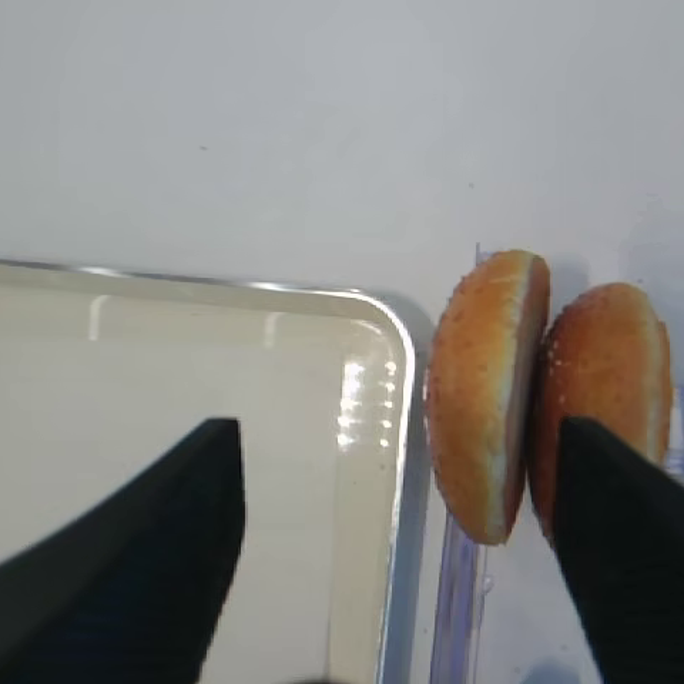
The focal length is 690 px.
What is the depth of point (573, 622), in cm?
27.9
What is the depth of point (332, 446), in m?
0.30
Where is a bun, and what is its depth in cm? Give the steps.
Position in the image: (489, 334)
Opposite edges: (462, 527), (500, 252)
Span in the image = sqrt((500 - 462)**2 + (527 - 252)**2) = 278 px
Real span ~ 8.2 cm
Distance from the camera = focal length * real span / span in the image = 690 * 8.2 / 278 = 20.4 cm
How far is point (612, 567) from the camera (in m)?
0.10
